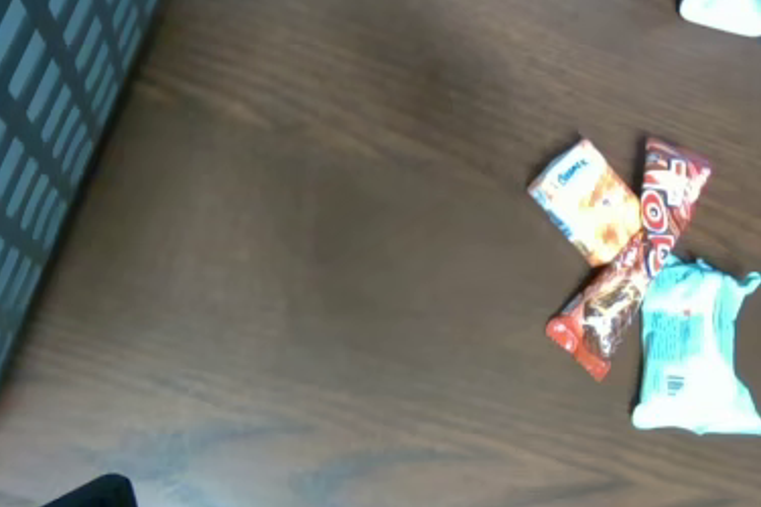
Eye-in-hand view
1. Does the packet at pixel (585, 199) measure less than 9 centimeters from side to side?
yes
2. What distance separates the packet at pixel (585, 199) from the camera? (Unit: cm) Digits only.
45.8
